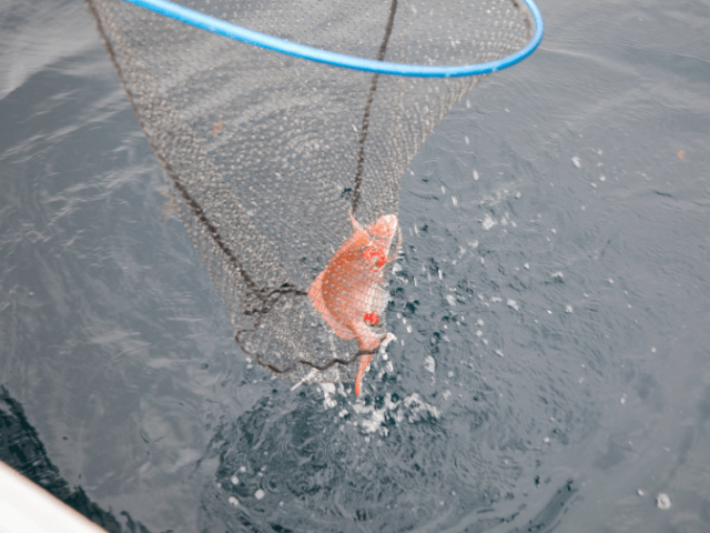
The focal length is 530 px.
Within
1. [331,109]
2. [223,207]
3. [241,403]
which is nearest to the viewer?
[223,207]

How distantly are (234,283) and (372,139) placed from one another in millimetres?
1111

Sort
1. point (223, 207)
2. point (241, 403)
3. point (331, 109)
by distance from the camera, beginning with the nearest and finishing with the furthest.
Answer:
point (223, 207) < point (241, 403) < point (331, 109)

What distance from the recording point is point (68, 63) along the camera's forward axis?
4.35 meters

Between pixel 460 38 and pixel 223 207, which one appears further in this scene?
pixel 460 38

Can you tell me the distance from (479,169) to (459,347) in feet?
5.01

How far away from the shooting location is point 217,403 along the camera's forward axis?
2.93 m

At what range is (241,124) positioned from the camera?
12.6 ft

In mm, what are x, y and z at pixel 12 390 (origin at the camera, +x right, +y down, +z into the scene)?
(-1849, 669, 2887)

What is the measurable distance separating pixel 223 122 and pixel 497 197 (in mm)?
2058

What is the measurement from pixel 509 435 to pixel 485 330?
2.15ft

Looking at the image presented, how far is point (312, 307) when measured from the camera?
9.21ft

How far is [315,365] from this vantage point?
2.38 m

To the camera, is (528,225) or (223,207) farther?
(528,225)

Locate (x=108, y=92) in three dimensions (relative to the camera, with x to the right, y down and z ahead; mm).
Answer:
(-1959, -1378, 4235)

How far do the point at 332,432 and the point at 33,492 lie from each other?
4.99 feet

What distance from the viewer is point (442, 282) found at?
347cm

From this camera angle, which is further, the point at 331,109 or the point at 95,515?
the point at 331,109

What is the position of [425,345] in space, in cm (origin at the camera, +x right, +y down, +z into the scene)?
(43, 48, 321)

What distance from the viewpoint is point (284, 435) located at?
9.22ft

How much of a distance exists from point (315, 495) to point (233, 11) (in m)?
3.10

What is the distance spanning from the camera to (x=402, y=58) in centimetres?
330

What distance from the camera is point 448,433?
9.50 feet
